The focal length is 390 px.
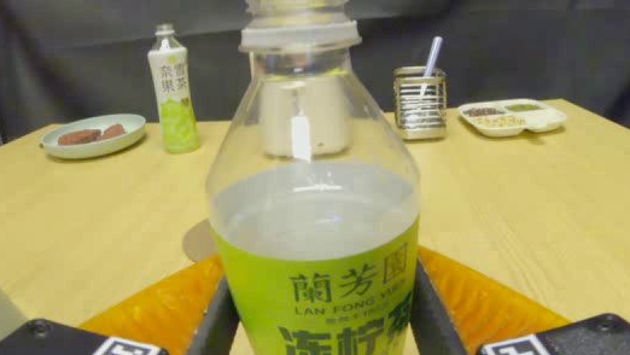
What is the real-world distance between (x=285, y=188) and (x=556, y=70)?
84.7cm

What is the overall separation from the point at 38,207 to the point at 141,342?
0.450 meters

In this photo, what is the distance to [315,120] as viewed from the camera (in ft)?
0.336

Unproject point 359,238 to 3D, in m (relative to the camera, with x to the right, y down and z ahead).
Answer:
(0.011, 0.019, 0.101)

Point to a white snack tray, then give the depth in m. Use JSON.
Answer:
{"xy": [511, 116], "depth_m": 0.531}

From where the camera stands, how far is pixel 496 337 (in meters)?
0.092

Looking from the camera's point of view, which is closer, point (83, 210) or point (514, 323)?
point (514, 323)

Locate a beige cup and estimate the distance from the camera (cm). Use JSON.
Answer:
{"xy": [303, 118], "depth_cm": 10.3}

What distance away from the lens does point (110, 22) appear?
28.96 inches

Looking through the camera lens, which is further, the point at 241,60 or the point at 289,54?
the point at 241,60

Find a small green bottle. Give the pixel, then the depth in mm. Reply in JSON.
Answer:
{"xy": [174, 92], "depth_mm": 546}

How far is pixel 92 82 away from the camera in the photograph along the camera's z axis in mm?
798

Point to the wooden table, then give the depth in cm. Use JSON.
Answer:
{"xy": [628, 233], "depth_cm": 25.1}

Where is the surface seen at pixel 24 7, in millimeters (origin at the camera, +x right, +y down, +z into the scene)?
(-776, -444, 708)

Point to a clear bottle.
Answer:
[315,233]

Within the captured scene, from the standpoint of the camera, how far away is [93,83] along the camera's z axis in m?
0.799

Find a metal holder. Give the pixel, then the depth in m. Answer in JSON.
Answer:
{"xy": [420, 102], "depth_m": 0.537}

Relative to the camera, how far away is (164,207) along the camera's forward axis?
415mm

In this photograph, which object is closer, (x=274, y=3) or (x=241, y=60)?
(x=274, y=3)

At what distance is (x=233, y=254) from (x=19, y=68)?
107.6cm

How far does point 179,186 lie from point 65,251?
182 millimetres

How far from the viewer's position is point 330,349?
11.6 cm

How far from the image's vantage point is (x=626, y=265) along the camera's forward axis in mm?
219
